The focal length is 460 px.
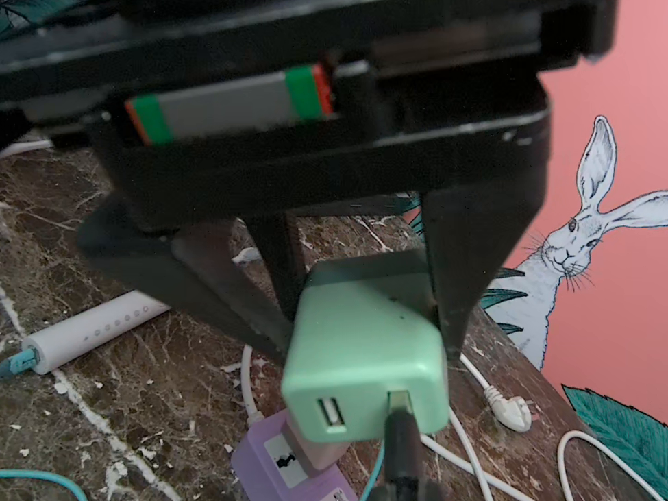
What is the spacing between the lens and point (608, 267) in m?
0.542

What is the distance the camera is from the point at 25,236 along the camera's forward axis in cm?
39.2

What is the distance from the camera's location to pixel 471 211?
73 mm

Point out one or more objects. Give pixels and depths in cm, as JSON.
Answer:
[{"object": "electric toothbrush", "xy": [97, 325], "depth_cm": 34.0}, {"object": "green adapter", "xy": [364, 375], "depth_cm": 10.5}]

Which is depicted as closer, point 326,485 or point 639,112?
point 326,485

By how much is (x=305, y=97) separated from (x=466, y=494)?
422 mm

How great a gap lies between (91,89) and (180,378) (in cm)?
32.6

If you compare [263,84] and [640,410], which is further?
[640,410]

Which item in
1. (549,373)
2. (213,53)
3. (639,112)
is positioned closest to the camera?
(213,53)

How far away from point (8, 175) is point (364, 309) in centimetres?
42.1

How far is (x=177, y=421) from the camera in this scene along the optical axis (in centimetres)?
33.8

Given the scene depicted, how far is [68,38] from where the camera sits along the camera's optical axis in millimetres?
66

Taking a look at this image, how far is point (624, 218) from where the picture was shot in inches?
20.63

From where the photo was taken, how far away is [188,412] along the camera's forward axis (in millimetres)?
346

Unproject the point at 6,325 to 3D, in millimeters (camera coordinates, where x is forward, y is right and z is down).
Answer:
(337, -210, 45)

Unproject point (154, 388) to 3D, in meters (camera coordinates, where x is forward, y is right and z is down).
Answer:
(0.349, -0.123, 0.091)

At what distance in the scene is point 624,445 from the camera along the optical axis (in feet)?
1.815

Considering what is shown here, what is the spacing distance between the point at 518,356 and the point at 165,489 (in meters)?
0.447
